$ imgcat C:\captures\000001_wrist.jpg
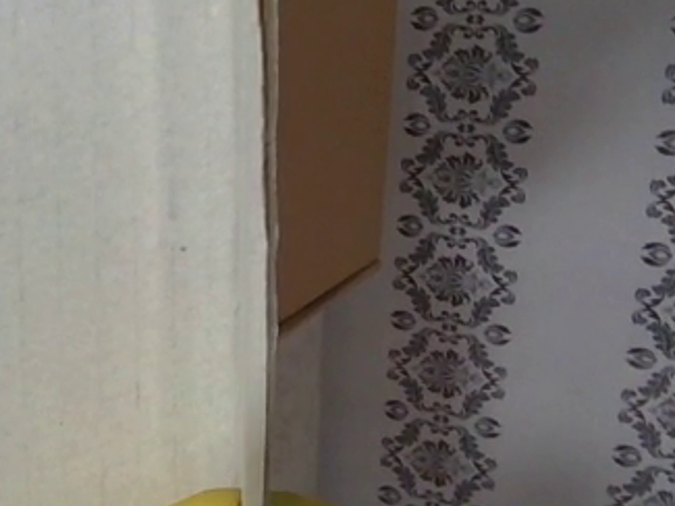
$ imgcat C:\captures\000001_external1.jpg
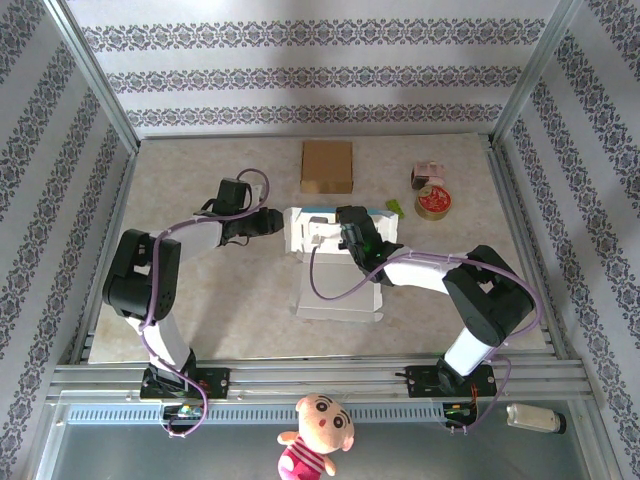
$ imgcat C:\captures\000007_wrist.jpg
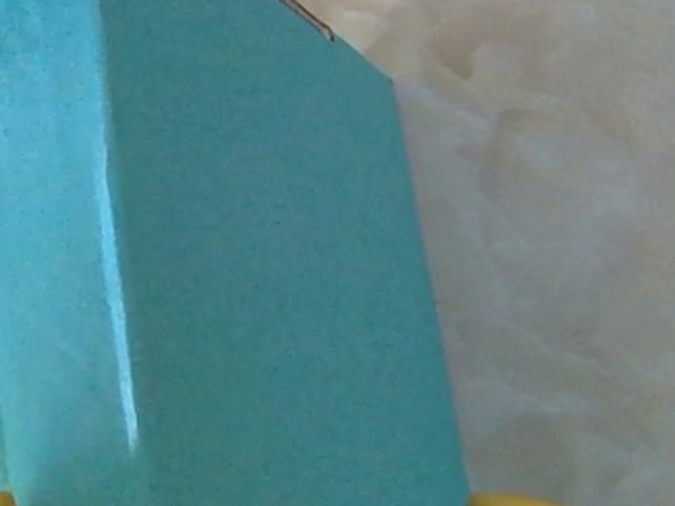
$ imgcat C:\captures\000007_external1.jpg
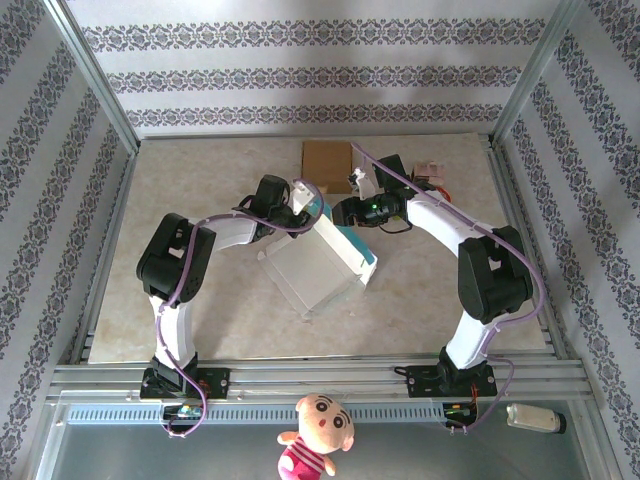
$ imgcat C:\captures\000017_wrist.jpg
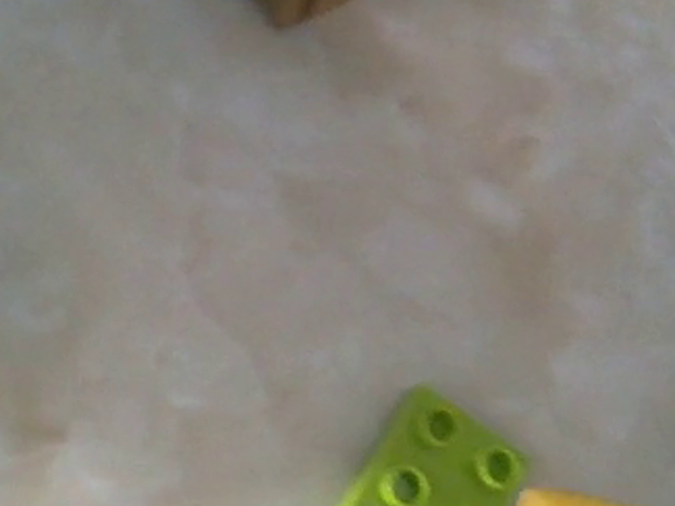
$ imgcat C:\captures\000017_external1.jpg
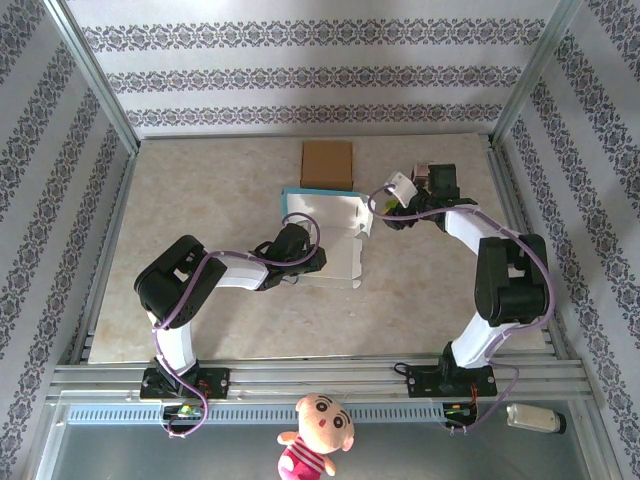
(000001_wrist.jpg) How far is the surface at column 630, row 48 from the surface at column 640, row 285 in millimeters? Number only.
126

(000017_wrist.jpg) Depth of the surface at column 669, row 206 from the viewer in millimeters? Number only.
246

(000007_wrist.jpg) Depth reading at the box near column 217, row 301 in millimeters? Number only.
99

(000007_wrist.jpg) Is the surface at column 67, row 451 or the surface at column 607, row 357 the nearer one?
surface at column 67, row 451

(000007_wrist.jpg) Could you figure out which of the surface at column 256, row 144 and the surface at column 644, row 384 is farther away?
surface at column 644, row 384

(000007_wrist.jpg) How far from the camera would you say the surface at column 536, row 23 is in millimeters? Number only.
194

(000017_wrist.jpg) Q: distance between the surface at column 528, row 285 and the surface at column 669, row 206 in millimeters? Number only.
55

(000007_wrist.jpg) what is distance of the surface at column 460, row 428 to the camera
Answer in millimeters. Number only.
202

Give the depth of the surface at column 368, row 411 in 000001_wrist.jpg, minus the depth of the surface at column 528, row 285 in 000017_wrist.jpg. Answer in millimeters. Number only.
305

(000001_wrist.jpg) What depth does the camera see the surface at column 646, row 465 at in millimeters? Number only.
486

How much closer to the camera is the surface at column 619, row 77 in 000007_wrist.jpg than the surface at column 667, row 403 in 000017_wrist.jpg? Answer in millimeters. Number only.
39

